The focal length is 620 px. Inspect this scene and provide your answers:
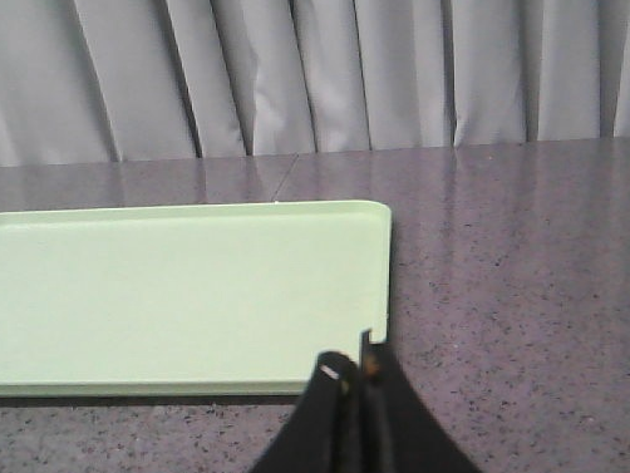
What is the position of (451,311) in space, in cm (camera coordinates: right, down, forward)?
(8.0, 4.4, 36.0)

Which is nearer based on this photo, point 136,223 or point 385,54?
point 136,223

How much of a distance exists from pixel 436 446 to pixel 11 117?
83.7 centimetres

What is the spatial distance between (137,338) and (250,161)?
1.379 ft

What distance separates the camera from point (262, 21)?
0.72m

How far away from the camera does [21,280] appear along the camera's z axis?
0.45m

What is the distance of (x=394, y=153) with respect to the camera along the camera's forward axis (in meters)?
0.73

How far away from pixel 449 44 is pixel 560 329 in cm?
46.3

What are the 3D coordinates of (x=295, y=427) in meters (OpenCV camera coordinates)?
(-0.003, 0.026, 0.086)

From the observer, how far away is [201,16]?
0.73 metres

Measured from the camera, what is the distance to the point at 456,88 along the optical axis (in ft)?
2.35

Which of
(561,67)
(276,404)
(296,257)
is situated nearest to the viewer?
(276,404)

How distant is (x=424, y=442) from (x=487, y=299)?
12.01 inches

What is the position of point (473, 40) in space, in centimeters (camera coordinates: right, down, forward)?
(17.9, -22.1, 68.8)

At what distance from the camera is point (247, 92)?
766mm

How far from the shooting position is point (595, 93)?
27.56 inches

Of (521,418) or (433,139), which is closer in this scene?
(521,418)

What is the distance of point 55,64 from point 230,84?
0.21 meters

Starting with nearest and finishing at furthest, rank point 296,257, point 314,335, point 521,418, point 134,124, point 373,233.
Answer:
point 521,418 < point 314,335 < point 296,257 < point 373,233 < point 134,124

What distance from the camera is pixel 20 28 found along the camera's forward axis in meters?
0.75

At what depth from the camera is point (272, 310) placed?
376 mm

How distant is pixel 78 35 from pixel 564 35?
0.57 m

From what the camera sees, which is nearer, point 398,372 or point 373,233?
point 398,372
